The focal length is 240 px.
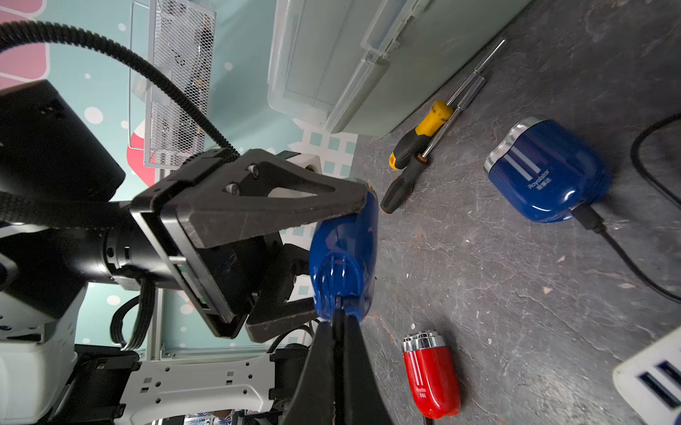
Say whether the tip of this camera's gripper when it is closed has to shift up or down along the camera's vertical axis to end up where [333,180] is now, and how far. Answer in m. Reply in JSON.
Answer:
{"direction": "up", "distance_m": 0.064}

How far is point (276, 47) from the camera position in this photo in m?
0.29

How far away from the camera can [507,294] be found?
20.6 cm

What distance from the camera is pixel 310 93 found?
34.5 cm

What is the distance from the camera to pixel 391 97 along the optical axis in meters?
0.33

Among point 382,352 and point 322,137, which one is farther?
point 322,137

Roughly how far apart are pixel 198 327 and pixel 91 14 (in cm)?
69.3

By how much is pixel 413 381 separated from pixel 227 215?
0.848 ft

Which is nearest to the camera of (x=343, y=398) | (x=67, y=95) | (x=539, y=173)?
(x=343, y=398)

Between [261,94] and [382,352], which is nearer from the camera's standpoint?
[382,352]

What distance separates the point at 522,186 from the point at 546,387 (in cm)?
13.7

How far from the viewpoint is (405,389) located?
1.012 feet

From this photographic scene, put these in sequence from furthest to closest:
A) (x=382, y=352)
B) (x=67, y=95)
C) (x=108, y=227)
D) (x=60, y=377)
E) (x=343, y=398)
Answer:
(x=67, y=95), (x=382, y=352), (x=60, y=377), (x=108, y=227), (x=343, y=398)

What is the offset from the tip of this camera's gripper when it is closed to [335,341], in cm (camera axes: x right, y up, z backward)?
(-0.1, 0.7, 1.4)

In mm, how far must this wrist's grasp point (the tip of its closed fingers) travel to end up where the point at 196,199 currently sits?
83

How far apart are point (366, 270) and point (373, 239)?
0.01 m

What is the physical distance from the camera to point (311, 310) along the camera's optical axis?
14.5 cm

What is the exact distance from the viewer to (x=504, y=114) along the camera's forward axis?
0.23 metres

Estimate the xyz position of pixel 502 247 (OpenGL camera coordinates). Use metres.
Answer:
(0.152, -0.035, -0.215)

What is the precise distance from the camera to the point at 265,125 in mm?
584

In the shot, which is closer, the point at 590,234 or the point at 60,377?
the point at 590,234

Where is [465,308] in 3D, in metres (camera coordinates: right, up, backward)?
(0.133, -0.097, -0.242)

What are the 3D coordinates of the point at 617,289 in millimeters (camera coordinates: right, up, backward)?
(173, -48, -146)

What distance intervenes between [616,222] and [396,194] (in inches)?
8.47

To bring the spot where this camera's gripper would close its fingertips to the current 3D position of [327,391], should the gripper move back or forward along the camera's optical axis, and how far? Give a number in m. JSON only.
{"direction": "back", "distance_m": 0.031}

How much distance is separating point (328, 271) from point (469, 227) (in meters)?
0.20

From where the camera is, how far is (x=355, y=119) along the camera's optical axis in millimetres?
371
